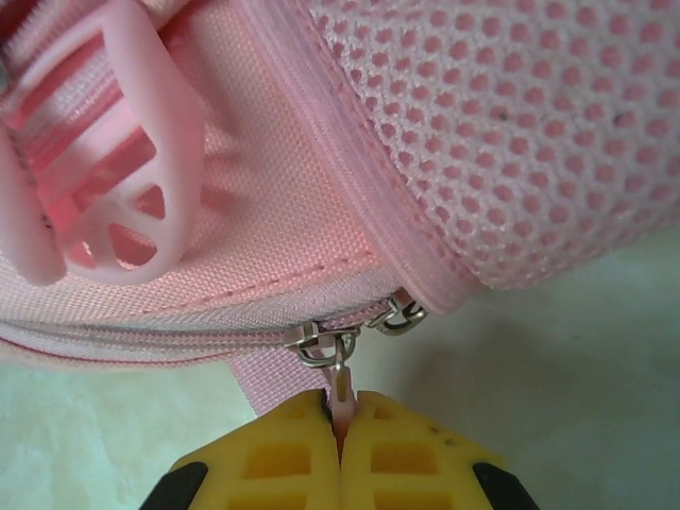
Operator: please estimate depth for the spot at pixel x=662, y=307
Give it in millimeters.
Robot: 92 mm
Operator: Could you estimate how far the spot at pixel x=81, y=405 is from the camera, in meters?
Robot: 0.16 m
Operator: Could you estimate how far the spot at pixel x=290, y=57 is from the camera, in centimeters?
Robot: 6 cm
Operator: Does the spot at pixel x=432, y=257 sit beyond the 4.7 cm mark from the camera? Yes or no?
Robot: Yes
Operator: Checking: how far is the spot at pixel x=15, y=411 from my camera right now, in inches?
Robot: 7 in
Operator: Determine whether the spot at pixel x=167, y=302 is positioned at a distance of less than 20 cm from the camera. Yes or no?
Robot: Yes
